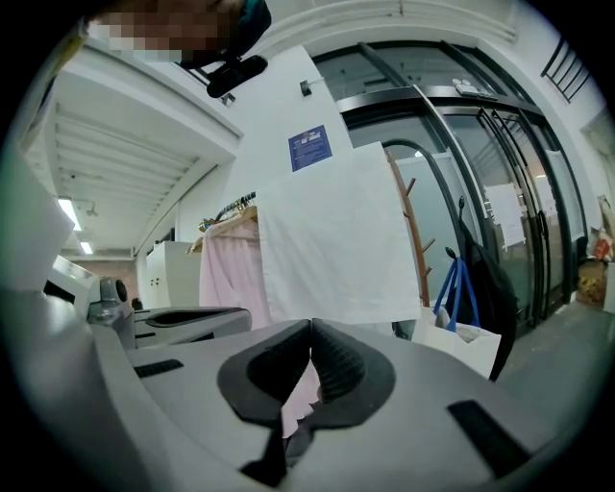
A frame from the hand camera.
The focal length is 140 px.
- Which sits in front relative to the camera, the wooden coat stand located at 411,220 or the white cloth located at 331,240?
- The white cloth is nearer the lens.
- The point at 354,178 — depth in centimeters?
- That's 43.8 centimeters.
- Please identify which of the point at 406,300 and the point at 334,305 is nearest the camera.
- The point at 406,300 is closest.
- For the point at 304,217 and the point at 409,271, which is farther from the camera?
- The point at 304,217 is deeper.
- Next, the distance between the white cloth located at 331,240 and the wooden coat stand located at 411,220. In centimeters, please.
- About 45.5 centimeters.
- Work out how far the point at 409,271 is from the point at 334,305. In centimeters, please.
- About 25.2 centimeters, straight-line.
